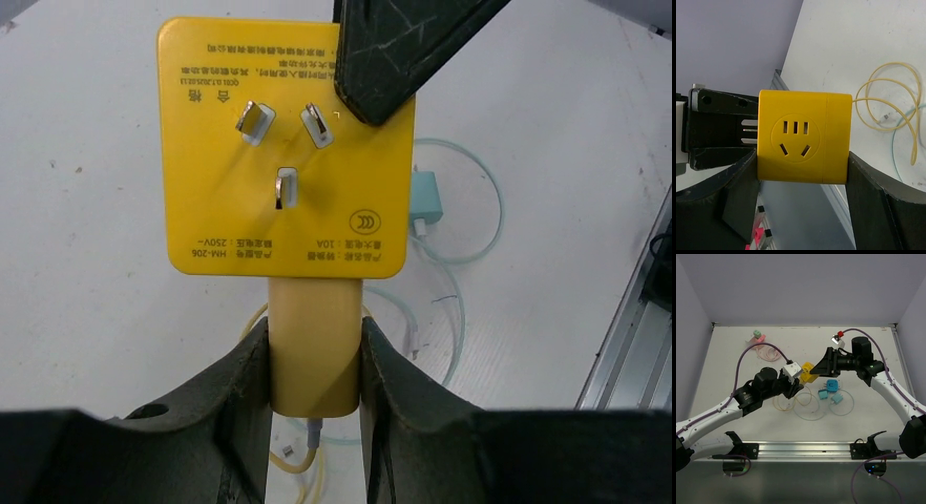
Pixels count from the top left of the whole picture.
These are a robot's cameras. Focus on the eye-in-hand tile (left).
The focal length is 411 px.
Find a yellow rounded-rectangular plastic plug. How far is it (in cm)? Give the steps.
Location: (315, 352)
Edge pixels: (312, 418), (315, 278)
Size in the image = √((315 - 312)² + (418 - 278)²) = 140 px
Real size ≈ 4.0 cm
Depth = focal length × real size / size in the image = 411 × 4.0 / 140 = 11.7 cm
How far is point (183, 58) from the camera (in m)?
0.093
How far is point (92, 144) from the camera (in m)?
0.403
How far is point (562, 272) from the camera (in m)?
0.375
